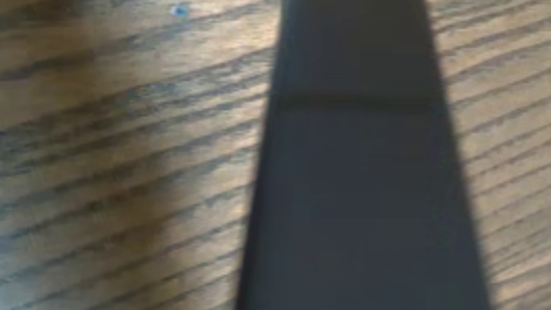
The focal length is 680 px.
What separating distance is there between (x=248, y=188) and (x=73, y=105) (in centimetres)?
4.6

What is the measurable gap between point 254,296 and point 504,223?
7.54 inches

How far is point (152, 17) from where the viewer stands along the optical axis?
0.423 ft

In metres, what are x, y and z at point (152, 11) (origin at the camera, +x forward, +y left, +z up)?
(0.128, 0.023, 0.028)

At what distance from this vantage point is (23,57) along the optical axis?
11.9 cm

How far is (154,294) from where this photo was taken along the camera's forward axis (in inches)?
6.08

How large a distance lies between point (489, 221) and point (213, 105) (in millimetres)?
110

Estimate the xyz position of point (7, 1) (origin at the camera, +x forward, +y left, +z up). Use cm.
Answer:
(11.4, 4.6, 2.6)

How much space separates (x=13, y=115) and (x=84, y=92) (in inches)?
0.52

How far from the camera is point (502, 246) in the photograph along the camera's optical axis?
0.726 ft

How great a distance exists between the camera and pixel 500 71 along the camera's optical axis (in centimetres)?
18.9

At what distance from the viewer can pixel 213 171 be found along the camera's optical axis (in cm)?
15.0

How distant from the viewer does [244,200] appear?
0.518 ft

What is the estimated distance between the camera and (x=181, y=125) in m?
0.142

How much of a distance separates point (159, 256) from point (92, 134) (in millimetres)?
34

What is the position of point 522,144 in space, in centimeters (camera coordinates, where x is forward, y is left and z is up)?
(20.7, -7.6, 0.3)

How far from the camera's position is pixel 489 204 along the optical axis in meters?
0.209
